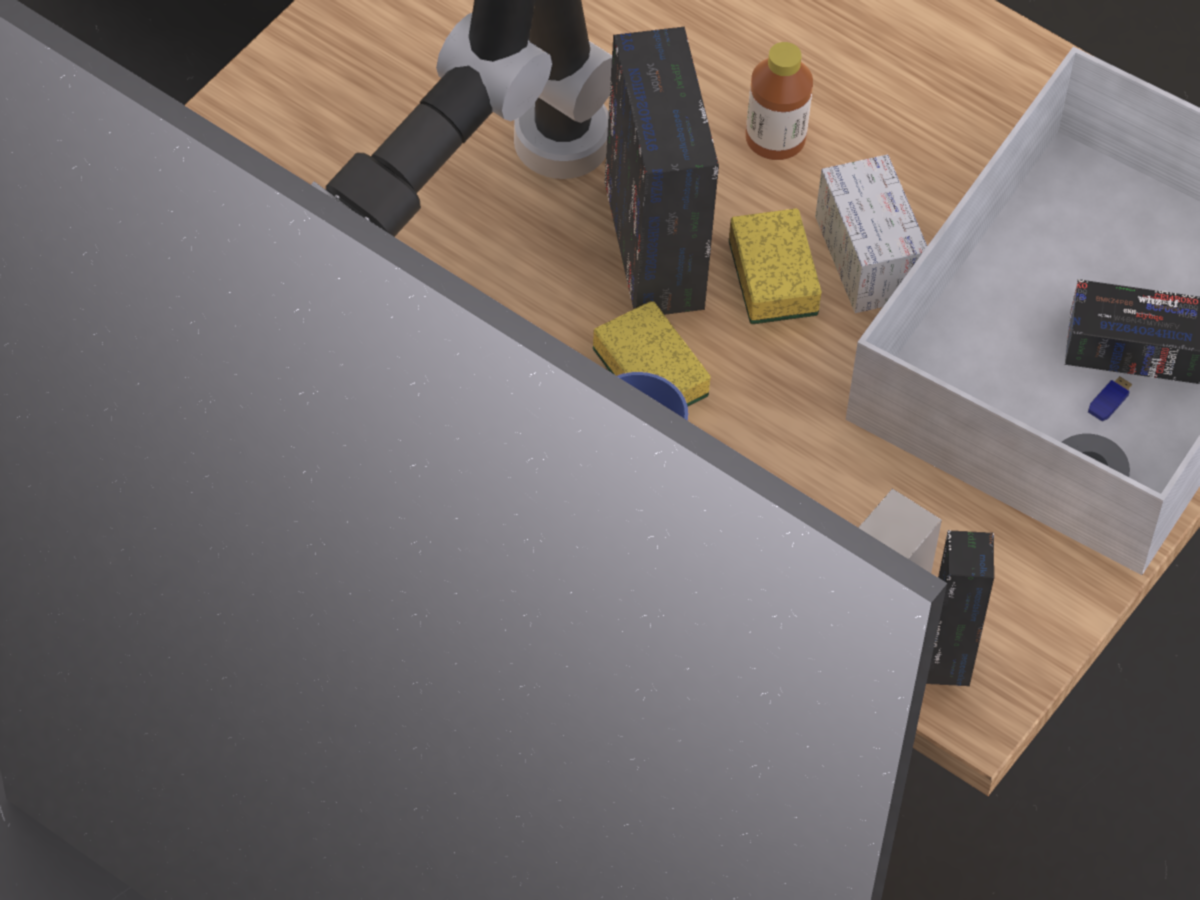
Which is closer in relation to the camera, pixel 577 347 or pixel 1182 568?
pixel 577 347

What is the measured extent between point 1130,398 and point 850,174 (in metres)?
0.326

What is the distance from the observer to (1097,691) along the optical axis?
4277mm

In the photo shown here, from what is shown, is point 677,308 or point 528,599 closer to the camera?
point 528,599

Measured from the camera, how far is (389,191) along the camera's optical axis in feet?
10.798

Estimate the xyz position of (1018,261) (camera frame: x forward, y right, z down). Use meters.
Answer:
(3.540, 0.386, -0.174)

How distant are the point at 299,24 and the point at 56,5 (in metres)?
1.180

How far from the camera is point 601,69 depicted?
11.426 feet

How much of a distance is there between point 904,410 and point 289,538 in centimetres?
55.9

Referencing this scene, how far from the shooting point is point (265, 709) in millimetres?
3528

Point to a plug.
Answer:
(1109, 399)

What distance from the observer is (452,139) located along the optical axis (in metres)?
3.317

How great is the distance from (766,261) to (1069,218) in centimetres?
30.0

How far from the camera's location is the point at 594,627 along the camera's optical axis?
2.999 m

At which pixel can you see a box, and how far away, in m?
(660, 170), 3.316 m

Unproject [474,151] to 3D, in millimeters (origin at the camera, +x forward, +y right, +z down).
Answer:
(3594, -118, -280)

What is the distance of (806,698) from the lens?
2.862 metres

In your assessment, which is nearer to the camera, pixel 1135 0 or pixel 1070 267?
pixel 1070 267

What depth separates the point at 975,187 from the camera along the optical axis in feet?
11.281
